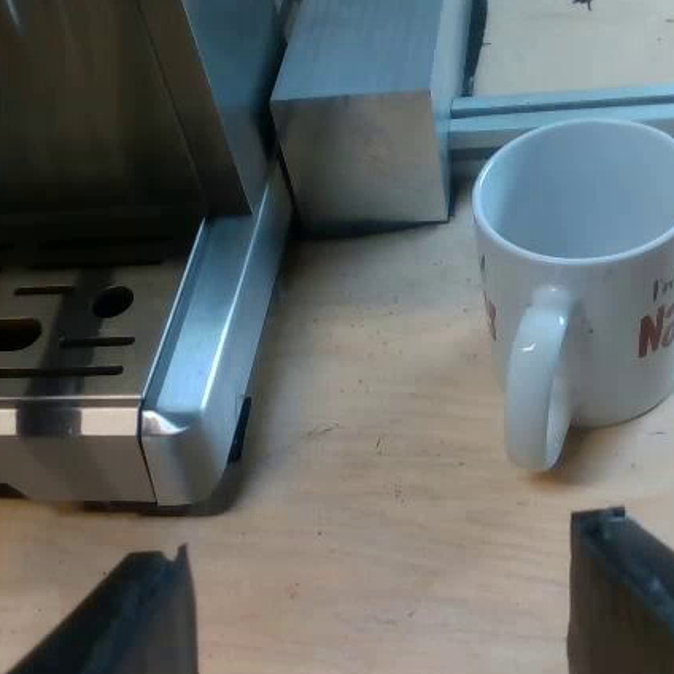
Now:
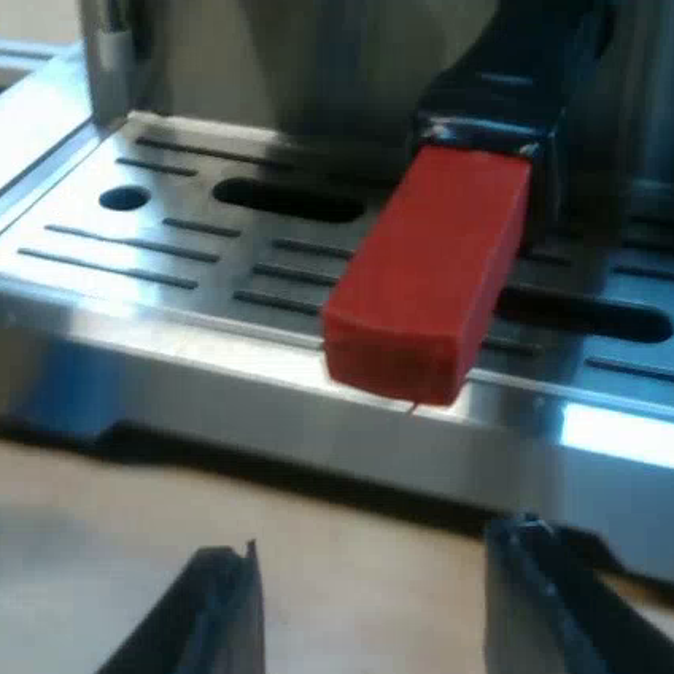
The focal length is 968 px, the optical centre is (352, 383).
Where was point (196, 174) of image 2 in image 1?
out of view
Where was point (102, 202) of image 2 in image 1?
out of view
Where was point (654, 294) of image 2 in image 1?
[35, 308]
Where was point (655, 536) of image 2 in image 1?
[36, 476]
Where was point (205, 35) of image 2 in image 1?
out of view
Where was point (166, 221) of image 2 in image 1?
out of view
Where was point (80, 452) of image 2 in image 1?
out of view
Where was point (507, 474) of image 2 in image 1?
out of view
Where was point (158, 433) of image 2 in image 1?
out of view
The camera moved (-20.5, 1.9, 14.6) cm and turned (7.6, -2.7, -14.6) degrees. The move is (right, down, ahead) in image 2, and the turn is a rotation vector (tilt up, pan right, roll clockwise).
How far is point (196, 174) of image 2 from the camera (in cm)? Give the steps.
Same point in image 1: out of view, so can't triangulate
Depth ≈ 36.0 cm
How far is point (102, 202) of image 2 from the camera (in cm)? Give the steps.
Same point in image 1: out of view, so can't triangulate
Depth ≈ 35.3 cm
